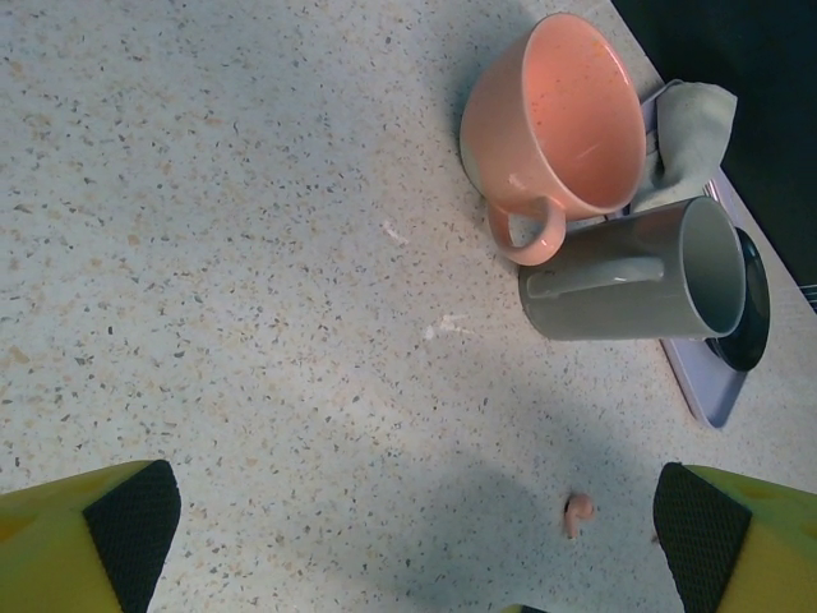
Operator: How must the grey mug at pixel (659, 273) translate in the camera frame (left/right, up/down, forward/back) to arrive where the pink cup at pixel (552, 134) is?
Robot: 3.4 centimetres to the left, 10.1 centimetres up, 7.9 centimetres forward
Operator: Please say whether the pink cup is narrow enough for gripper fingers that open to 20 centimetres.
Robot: Yes
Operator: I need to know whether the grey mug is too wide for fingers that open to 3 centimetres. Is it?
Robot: Yes
